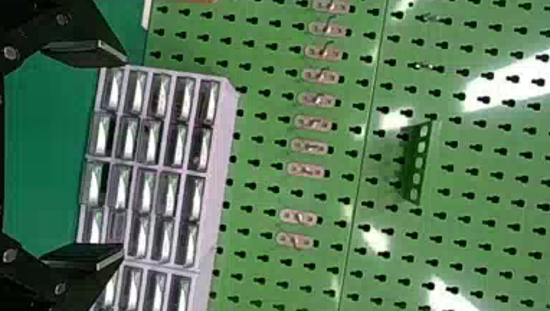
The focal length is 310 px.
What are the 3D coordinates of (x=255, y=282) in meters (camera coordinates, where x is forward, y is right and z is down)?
(0.689, -0.044, 0.284)

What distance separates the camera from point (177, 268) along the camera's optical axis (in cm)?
53.1

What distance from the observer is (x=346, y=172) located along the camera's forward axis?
0.672 metres

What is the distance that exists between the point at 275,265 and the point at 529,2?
2.508ft

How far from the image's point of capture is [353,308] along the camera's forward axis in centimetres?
68.2

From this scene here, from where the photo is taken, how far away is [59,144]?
1.579 ft

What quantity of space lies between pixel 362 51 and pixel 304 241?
428 mm

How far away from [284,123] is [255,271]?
33.7cm

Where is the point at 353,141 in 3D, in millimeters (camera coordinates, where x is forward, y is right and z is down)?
(672, 167, -29)

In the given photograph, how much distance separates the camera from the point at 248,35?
0.679 meters

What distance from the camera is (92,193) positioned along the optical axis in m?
0.530

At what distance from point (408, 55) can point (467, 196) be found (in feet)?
1.083

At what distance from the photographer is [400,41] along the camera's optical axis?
2.176 feet

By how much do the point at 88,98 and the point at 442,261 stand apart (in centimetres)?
77.3

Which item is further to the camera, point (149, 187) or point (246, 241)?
point (246, 241)

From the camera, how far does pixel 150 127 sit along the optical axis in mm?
516

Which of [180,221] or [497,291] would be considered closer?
[180,221]

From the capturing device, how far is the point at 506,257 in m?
0.664

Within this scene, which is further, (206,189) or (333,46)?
(333,46)

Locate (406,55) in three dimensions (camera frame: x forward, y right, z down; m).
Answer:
(0.664, 0.278, -0.212)

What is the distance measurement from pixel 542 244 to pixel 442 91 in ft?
1.245
